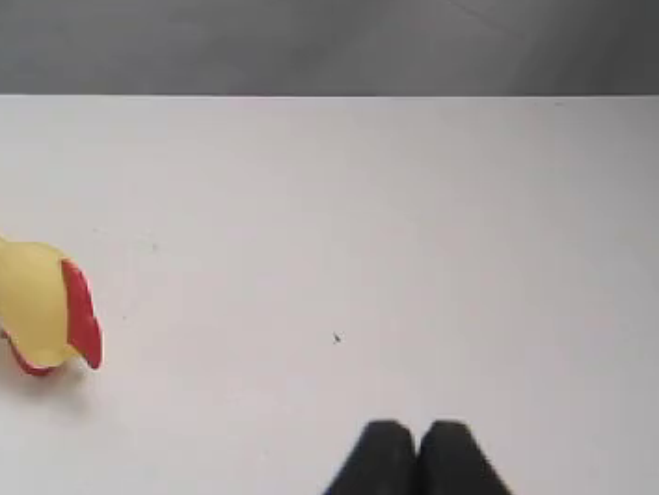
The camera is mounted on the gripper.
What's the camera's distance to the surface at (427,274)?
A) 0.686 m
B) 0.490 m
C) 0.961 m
B)
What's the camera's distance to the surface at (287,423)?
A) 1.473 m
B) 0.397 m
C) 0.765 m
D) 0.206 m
B)
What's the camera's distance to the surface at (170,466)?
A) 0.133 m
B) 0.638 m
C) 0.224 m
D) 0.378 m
D)
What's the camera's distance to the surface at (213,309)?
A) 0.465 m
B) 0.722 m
A)
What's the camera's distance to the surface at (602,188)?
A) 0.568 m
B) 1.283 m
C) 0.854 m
A)
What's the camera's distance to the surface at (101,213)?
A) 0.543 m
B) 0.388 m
A)
